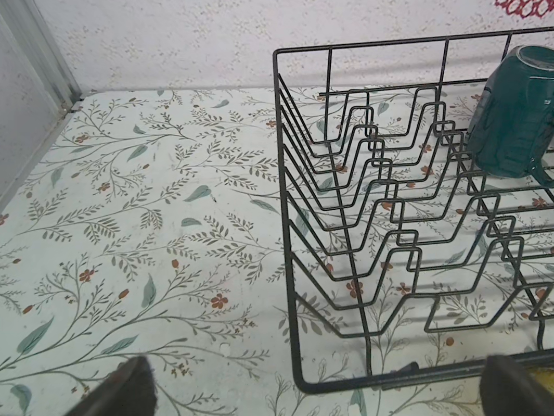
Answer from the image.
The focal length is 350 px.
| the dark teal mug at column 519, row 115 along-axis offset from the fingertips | 26 centimeters |
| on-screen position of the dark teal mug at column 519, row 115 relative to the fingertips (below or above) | above |
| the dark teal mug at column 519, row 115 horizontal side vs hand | right |
